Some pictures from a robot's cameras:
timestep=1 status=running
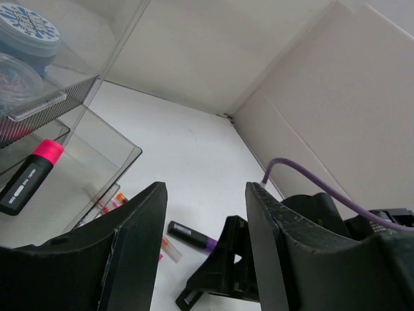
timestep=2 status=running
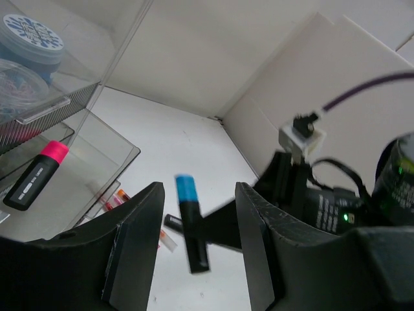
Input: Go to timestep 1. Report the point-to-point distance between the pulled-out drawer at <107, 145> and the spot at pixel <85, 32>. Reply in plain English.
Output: Straight-line distance, the pulled-out drawer at <107, 145> to the spot at pixel <85, 32>: 15 cm.
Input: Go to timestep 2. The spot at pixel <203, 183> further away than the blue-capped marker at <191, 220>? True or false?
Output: true
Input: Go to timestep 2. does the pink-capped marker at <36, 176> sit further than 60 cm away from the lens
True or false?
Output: false
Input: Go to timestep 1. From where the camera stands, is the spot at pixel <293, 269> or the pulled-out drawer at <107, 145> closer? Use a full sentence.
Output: Measured from the camera, the closer of the spot at pixel <293, 269> and the pulled-out drawer at <107, 145> is the spot at pixel <293, 269>.
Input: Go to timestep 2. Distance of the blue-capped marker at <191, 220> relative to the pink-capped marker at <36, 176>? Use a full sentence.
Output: Going straight from the pink-capped marker at <36, 176> to the blue-capped marker at <191, 220> covers 18 cm.
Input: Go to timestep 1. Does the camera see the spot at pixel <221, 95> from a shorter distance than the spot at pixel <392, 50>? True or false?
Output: false
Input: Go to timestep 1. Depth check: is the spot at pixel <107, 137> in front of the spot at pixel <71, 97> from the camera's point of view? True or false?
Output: false
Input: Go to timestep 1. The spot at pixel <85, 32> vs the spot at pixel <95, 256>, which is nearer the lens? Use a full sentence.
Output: Of the spot at pixel <85, 32> and the spot at pixel <95, 256>, the one in front from the camera's view is the spot at pixel <95, 256>.
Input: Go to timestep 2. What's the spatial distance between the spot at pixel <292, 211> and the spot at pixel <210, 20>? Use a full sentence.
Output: The distance from the spot at pixel <292, 211> to the spot at pixel <210, 20> is 62 cm.
